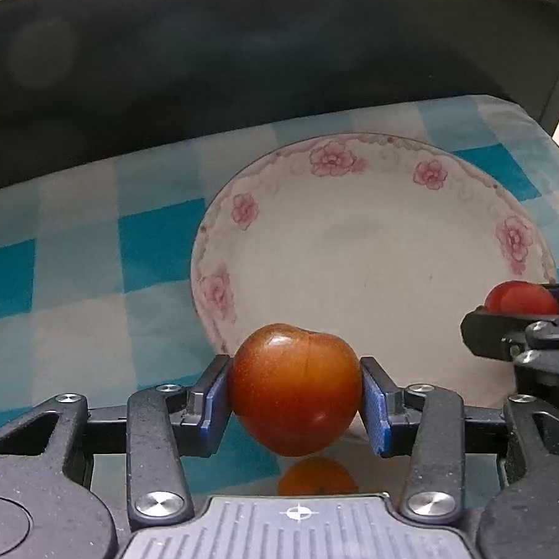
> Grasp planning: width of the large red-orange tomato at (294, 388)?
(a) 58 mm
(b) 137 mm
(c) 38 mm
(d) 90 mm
c
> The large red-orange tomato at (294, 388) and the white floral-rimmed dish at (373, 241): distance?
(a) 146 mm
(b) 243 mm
a
